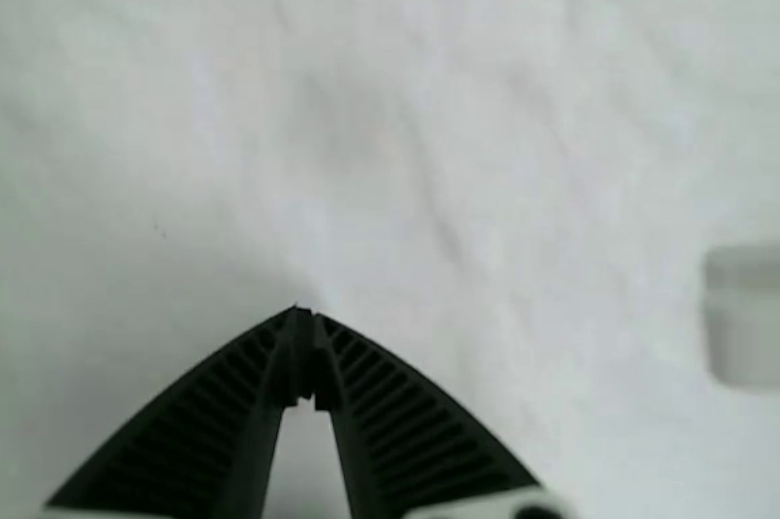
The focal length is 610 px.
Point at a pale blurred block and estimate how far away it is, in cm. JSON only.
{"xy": [742, 315], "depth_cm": 12.4}
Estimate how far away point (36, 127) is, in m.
0.129
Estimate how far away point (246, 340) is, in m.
0.116
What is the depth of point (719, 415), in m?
0.129
